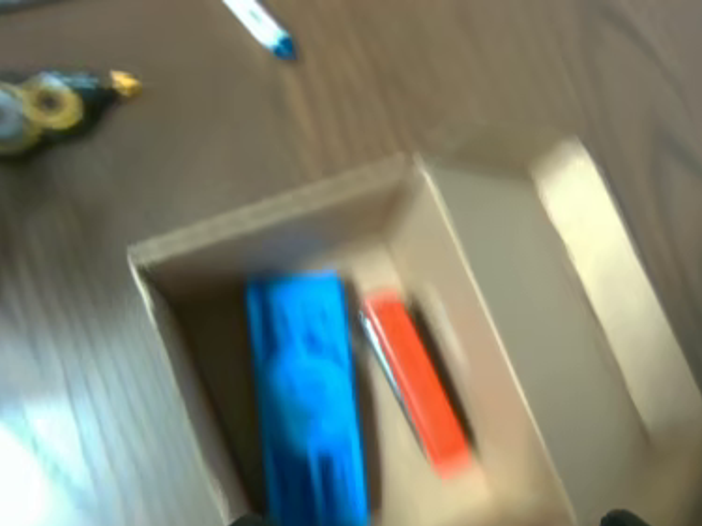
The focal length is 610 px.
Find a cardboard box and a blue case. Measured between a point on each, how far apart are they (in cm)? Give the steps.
Cardboard box: pixel (476, 225), depth ≈ 30.6 cm
Blue case: pixel (315, 476), depth ≈ 32.8 cm
Difference across the image ≈ 15.7 cm
Depth difference = 32.8 - 30.6 = 2.2 cm
Total distance = √(difference across the image² + depth difference²) = √(15.7² + 2.2²) = 15.9 cm
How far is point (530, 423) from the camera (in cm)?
28.3
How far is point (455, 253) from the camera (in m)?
0.289
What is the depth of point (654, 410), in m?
0.388
